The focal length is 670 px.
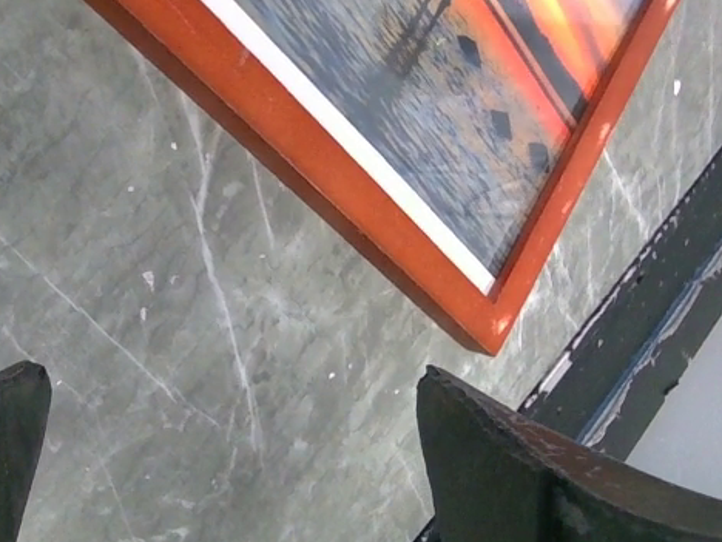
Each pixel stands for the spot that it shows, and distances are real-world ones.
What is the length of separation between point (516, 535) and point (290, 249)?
195mm

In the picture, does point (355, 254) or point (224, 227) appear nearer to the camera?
point (224, 227)

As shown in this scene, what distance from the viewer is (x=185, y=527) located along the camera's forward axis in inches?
10.21

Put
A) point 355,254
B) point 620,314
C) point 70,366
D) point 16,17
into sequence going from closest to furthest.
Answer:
1. point 16,17
2. point 70,366
3. point 355,254
4. point 620,314

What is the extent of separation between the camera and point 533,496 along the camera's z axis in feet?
0.30

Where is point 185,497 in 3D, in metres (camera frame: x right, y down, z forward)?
(-0.071, 0.092, 0.258)

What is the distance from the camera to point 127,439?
0.779 feet

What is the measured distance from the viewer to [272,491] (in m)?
0.29

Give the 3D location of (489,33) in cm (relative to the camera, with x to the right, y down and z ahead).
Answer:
(5.9, -11.2, 33.1)

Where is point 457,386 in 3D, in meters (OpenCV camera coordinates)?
(0.018, 0.022, 0.130)

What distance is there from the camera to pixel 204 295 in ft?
0.83

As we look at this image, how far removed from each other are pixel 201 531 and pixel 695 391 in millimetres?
431

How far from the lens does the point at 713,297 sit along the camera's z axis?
548 mm

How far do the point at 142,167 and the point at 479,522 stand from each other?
0.17 meters

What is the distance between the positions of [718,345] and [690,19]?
24.9cm

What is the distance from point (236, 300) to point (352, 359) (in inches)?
2.81

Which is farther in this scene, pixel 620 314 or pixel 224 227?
pixel 620 314

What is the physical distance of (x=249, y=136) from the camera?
0.25 m

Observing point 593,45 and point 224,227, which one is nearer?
point 224,227

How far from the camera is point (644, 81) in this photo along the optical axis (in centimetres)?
44.9

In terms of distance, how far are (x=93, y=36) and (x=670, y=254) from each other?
42.1 cm

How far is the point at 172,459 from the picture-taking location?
25.1 centimetres

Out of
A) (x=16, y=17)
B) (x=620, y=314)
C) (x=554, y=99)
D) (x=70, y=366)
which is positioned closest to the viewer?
(x=16, y=17)
